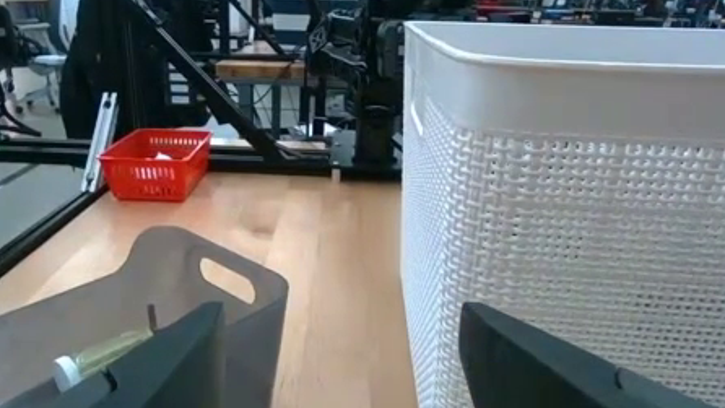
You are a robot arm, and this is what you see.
<question>Is the tub at (x=628, y=225) more than 8 cm from where the picture was taken? Answer yes or no.</question>
<answer>yes</answer>
<question>How far away does the grey tray at (x=160, y=272) sit from the point where this was shot? Roughly is fine. Tell me briefly.</question>
<answer>The grey tray at (x=160, y=272) sits about 36 cm away.</answer>
<question>Report the point-to-point distance between the grey tray at (x=160, y=272) and the tub at (x=628, y=225). Roughly is fine. Tell me briefly.</question>
<answer>Around 30 cm.</answer>
